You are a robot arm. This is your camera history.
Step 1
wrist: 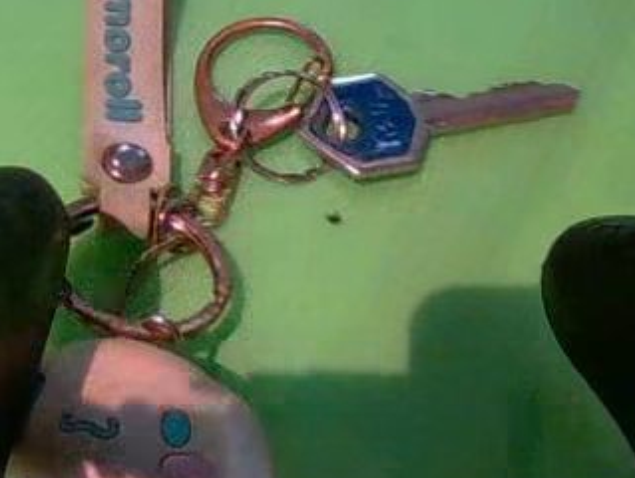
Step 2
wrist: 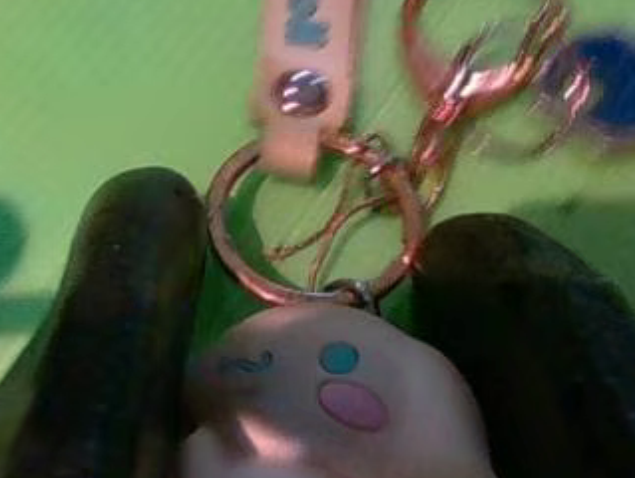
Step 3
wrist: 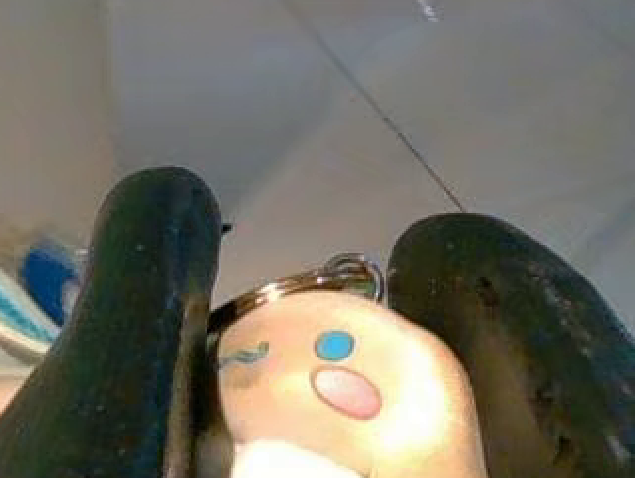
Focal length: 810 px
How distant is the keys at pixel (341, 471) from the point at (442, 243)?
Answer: 2.6 centimeters
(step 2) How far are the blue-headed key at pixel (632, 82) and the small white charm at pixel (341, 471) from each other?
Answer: 6.5 centimeters
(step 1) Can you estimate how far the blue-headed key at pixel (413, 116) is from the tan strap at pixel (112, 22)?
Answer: 5.1 centimeters
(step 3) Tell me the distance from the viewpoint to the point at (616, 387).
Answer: 6.6 centimeters
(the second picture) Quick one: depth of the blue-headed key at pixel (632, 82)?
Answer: 10.8 centimeters
